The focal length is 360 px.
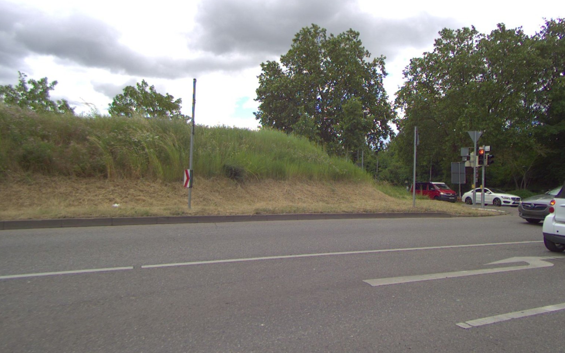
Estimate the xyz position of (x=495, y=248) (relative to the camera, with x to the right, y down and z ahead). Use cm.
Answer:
(414, 135, 716)

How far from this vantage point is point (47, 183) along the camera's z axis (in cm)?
1023

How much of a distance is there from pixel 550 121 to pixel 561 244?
3837 centimetres

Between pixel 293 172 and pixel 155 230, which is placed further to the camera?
pixel 293 172

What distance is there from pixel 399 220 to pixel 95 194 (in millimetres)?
8928

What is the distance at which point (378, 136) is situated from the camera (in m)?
42.2

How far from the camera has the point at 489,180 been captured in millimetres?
53865

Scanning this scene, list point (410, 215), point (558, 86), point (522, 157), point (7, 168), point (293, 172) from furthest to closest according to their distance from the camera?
point (522, 157) → point (558, 86) → point (293, 172) → point (410, 215) → point (7, 168)

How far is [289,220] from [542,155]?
154ft

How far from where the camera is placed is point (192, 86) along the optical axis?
10226 millimetres

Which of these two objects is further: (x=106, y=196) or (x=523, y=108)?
(x=523, y=108)

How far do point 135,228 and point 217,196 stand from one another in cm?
517

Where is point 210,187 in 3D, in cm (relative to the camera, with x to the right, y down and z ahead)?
(-260, 39, 1301)

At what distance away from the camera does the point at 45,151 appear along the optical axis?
420 inches

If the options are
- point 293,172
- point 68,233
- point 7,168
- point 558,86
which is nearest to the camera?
point 68,233

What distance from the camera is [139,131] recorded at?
12.8 meters

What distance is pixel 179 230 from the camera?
7.80 meters

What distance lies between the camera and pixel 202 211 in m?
9.50

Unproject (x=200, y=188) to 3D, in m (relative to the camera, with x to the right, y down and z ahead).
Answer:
(-2.90, 0.42, 12.80)

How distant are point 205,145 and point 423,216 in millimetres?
8436

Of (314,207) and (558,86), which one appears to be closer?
(314,207)

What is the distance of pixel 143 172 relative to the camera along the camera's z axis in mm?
12217

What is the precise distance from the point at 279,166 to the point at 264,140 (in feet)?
7.42
